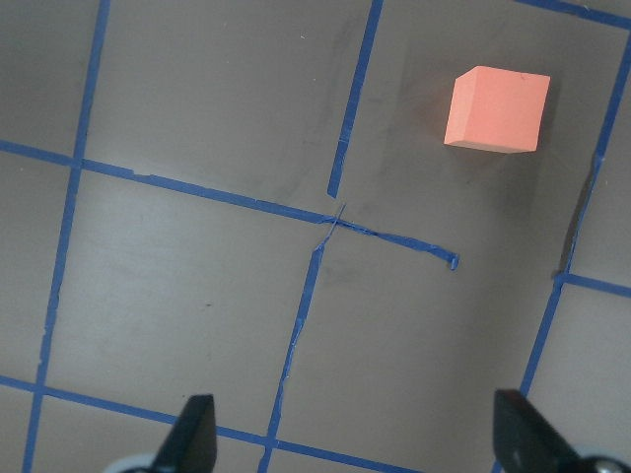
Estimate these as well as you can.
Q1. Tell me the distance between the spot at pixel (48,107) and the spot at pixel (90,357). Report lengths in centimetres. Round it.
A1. 25cm.

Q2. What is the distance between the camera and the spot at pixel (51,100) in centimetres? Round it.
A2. 43cm.

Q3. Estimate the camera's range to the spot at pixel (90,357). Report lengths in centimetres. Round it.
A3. 47cm.

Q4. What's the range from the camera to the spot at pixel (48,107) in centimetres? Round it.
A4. 43cm.

